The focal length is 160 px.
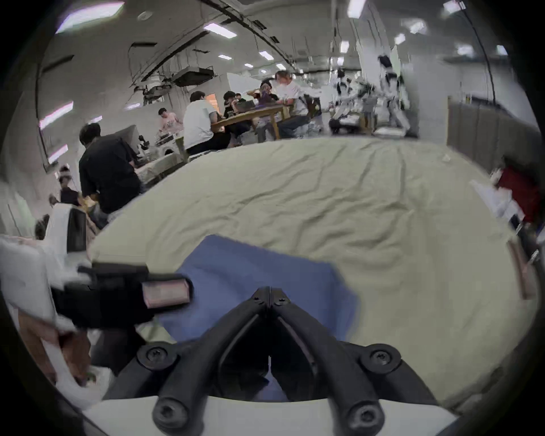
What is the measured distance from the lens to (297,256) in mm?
235

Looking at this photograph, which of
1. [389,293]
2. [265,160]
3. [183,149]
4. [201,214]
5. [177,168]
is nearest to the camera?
[389,293]

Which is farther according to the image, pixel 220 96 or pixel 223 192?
pixel 220 96

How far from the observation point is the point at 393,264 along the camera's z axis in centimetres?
18.4

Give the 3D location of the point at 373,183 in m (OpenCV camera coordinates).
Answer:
(0.259, -0.089, 0.359)

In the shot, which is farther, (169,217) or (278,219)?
(169,217)

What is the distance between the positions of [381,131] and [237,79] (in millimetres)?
6761

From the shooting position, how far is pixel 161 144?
223.1 centimetres

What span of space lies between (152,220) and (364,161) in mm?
768

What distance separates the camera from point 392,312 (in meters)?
0.137

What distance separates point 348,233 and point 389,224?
85 mm

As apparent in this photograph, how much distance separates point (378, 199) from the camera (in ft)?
1.000

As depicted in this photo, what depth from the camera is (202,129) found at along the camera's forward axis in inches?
62.51

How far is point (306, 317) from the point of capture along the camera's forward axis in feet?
0.236

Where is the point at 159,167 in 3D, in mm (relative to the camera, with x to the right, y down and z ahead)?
(-1390, -623, 1601)

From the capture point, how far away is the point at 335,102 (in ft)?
9.322

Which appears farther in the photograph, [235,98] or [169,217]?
[235,98]

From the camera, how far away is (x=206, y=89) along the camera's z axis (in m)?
5.315

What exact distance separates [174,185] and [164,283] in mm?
797

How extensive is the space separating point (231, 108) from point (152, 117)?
5.802 m

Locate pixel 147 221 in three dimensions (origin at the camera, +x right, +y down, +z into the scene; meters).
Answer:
(-0.446, 0.012, 0.465)

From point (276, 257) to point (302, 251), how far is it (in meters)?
0.042

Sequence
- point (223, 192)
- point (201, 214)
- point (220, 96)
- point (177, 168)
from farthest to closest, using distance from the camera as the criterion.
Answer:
point (220, 96) → point (177, 168) → point (223, 192) → point (201, 214)
